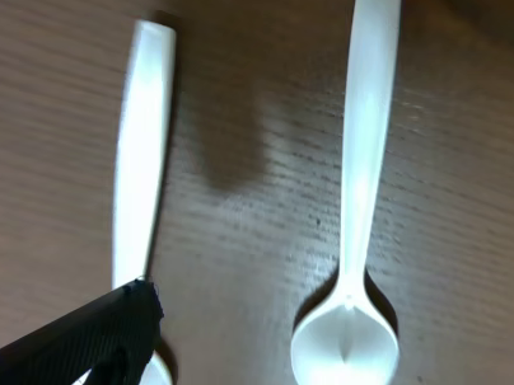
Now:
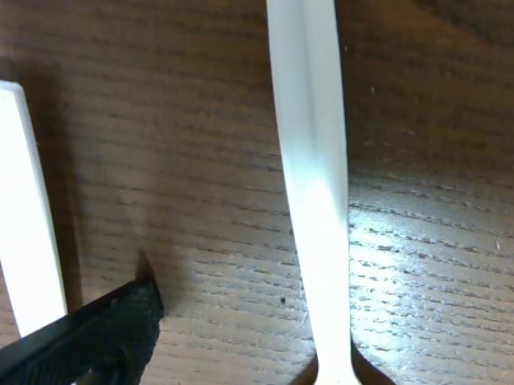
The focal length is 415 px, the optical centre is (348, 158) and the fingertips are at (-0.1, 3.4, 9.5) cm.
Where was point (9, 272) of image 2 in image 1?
[122, 186]
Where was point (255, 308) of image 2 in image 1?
[296, 226]
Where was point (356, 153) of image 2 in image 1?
[395, 110]
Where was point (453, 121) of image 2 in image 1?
[465, 95]
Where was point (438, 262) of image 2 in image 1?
[439, 203]
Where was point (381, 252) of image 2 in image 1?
[398, 190]
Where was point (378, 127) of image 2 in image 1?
[413, 93]
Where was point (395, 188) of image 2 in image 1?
[416, 141]
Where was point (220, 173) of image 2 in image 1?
[294, 114]
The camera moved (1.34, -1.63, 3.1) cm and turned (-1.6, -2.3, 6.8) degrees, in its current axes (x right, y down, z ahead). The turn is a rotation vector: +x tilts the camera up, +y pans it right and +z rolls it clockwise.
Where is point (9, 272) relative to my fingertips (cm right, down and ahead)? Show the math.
Match in image 1: (122, 186)
Lens distortion: small
Without the rotation = (122, 186) rotated by (1.6, 2.3, -6.8) degrees = (148, 199)
Disparity in x = 148 - 9 = 139 px
Pixels from centre = 148 - 348 = -200 px
Depth = (focal length * move right - pixels from centre * move ahead) / disparity = (415 * 1.34 - (-200) * 3.1) / 139 = (556.1 - (-620)) / 139 = 1176.1 / 139 = 8.5 cm
Right of the camera = (x - centre x) * depth / focal length = (9 - 348) * 8.5 / 415 = -6.9 cm
Down from the camera = (y - centre y) * depth / focal length = (272 - 158) * 8.5 / 415 = 2.3 cm
From the fingertips = (right, down, depth) - fingertips = (-6.9, 2.3, 8.5) - (-0.1, 3.4, 9.5) = (-6.8, -1.1, -1.0) cm
Is that point where the fingertips would close? no
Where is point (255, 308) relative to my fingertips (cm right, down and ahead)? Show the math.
Match in image 1: (296, 226)
Lens distortion: small
Without the rotation = (296, 226) rotated by (1.6, 2.3, -6.8) degrees = (321, 219)
Disparity in y = 219 - 308 = -89 px
Pixels from centre = 219 - 158 = 61 px
Depth = (focal length * move down - pixels from centre * move ahead) / disparity = (415 * (-1.63) - 61 * 3.1) / (-89) = (-676.45 - 189.1) / (-89) = -865.55 / (-89) = 9.7 cm
Right of the camera = (x - centre x) * depth / focal length = (255 - 348) * 9.7 / 415 = -2.2 cm
Down from the camera = (y - centre y) * depth / focal length = (308 - 158) * 9.7 / 415 = 3.5 cm
From the fingertips = (right, down, depth) - fingertips = (-2.2, 3.5, 9.7) - (-0.1, 3.4, 9.5) = (-2.1, 0.1, 0.2) cm
Is that point where the fingertips would close? maybe
